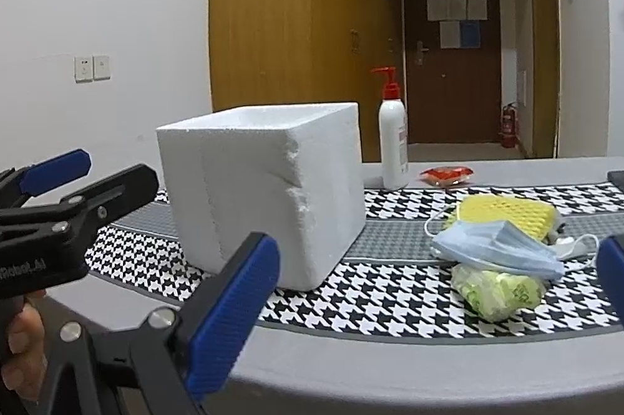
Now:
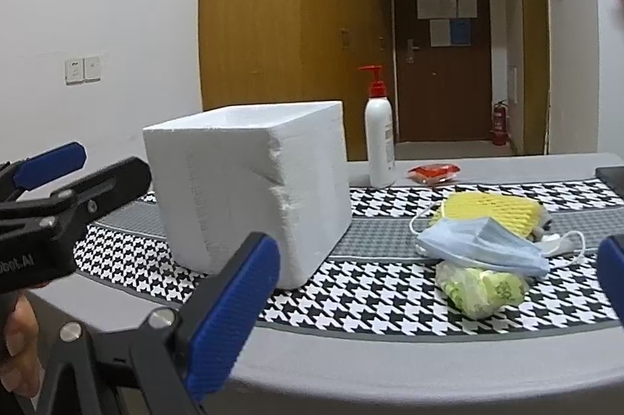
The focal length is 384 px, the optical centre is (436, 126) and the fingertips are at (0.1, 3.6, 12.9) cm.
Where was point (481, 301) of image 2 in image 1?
[499, 304]
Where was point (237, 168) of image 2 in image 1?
[253, 169]
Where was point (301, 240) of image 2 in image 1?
[316, 242]
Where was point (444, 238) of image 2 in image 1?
[460, 241]
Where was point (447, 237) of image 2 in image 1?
[462, 240]
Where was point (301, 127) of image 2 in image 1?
[318, 128]
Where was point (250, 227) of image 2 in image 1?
[251, 228]
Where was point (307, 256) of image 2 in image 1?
[322, 258]
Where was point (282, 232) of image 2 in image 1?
[299, 233]
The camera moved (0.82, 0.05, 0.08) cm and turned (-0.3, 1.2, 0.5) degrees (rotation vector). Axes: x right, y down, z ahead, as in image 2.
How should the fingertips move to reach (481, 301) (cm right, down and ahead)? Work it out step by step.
In image 1: (499, 304)
Lens distortion: too large to triangulate
Depth by eye ≈ 27.1 cm
Right of the camera ≈ 3.4 cm
Down from the camera ≈ 13.5 cm
Offset = (right, down, depth) − fingertips = (3.4, 13.5, 27.1) − (0.1, 3.6, 12.9) = (3.3, 9.9, 14.2) cm
Between the fingers? no
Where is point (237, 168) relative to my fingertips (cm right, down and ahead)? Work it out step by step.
In image 1: (253, 169)
Lens distortion: too large to triangulate
Depth by eye ≈ 30.7 cm
Right of the camera ≈ -17.8 cm
Down from the camera ≈ 3.7 cm
Offset = (right, down, depth) − fingertips = (-17.8, 3.7, 30.7) − (0.1, 3.6, 12.9) = (-17.9, 0.1, 17.8) cm
Between the fingers? no
